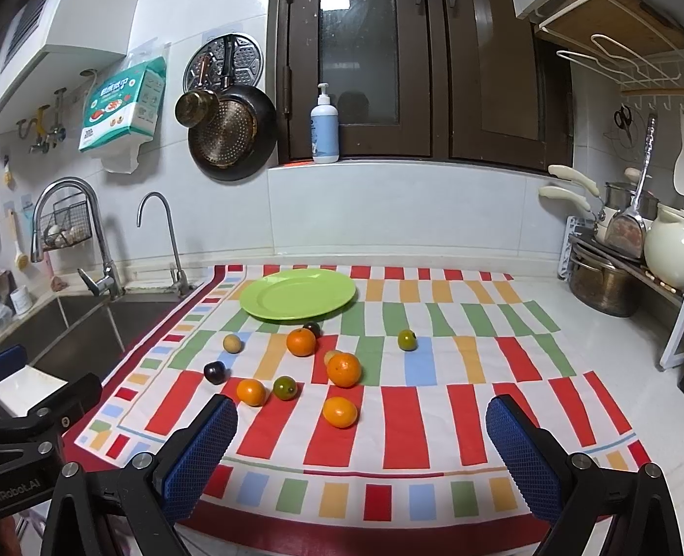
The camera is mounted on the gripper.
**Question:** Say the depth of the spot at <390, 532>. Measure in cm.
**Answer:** 17.0 centimeters

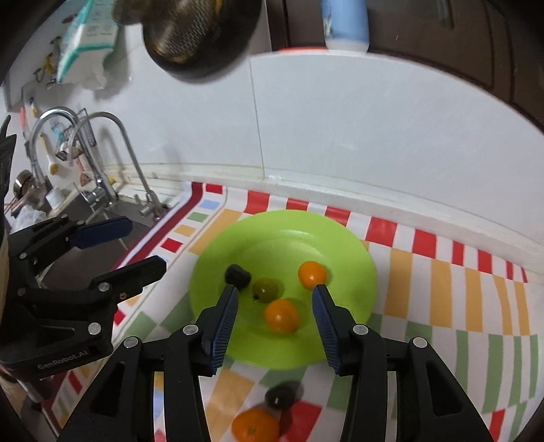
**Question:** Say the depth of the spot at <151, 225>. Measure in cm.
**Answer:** 38.0 centimeters

